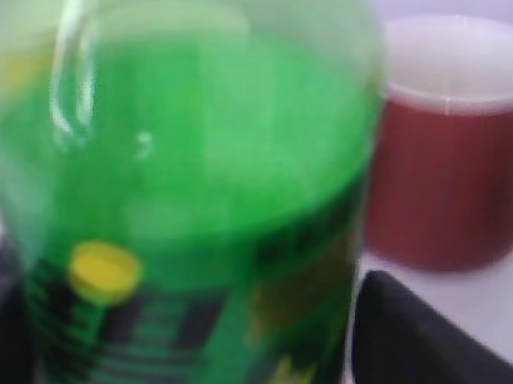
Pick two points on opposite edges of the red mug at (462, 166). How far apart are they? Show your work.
Physical size ≈ 9.3 cm
Endpoints: (453, 271), (476, 17)
Size in pixels = √((476 - 453)² + (271 - 17)²) = 255 px
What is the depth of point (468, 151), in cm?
19.1
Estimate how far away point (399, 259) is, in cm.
21.5
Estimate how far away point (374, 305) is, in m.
0.108
